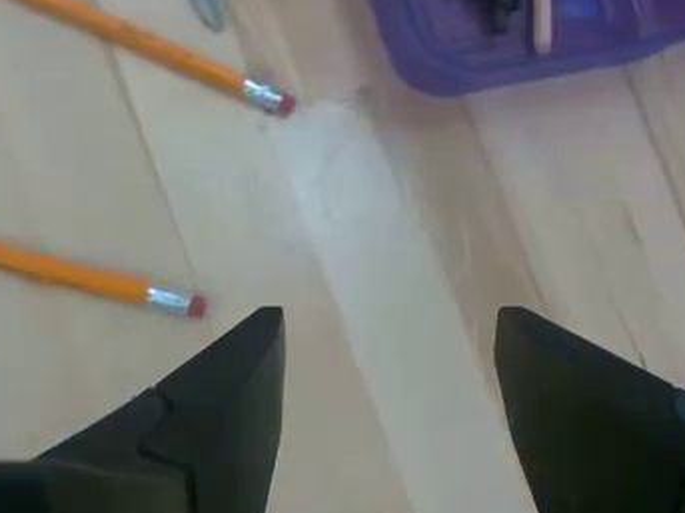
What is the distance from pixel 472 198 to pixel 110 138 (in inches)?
5.36

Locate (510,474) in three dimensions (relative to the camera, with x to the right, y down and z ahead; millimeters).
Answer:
(62, 80, 244)

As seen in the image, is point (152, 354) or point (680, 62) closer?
point (152, 354)

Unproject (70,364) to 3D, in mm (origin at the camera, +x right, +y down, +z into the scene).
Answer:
(-88, 35, 210)

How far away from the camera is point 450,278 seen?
24.7 cm

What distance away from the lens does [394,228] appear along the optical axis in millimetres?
243

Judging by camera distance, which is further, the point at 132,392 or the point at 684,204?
the point at 684,204

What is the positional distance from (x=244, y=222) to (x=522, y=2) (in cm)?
14.8

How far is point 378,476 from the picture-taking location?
0.759 ft

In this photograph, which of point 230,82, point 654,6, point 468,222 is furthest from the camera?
point 654,6

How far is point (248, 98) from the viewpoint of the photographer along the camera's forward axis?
0.763 feet

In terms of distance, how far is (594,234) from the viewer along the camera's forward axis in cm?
26.5

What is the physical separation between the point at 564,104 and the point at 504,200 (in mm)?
52

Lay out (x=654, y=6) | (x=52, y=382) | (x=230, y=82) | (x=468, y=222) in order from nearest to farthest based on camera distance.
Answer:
1. (x=52, y=382)
2. (x=230, y=82)
3. (x=468, y=222)
4. (x=654, y=6)

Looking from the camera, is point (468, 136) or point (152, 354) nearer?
point (152, 354)

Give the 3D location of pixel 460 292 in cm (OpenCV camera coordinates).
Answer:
(4.4, 1.3, 24.7)

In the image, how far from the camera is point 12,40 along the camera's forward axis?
21.7cm

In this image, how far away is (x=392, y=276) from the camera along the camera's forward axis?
241 mm

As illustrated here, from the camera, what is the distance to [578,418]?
8.0 cm

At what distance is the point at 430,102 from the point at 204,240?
0.339 ft

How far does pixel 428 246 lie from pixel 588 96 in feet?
0.326

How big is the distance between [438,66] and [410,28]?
0.66 inches

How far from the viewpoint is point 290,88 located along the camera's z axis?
0.787 feet
